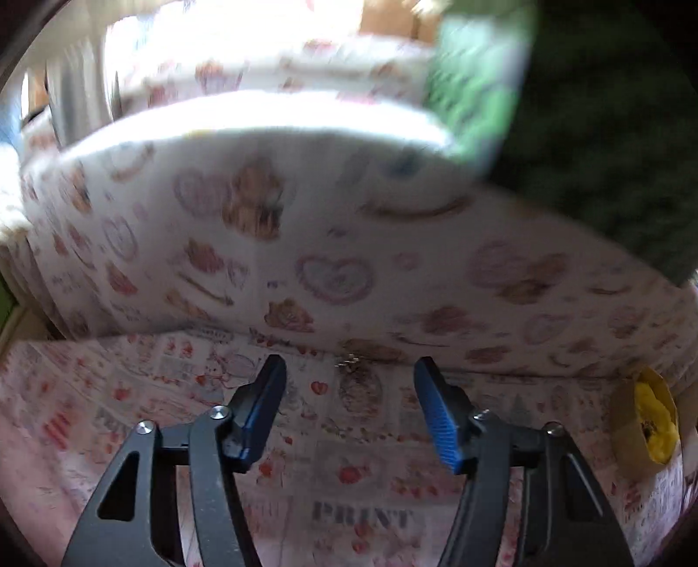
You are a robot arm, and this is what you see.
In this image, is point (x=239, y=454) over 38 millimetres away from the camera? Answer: Yes
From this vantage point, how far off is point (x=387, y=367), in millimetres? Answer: About 174 millimetres
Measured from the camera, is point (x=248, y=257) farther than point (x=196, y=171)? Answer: Yes
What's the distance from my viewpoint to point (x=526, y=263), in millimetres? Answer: About 100 millimetres
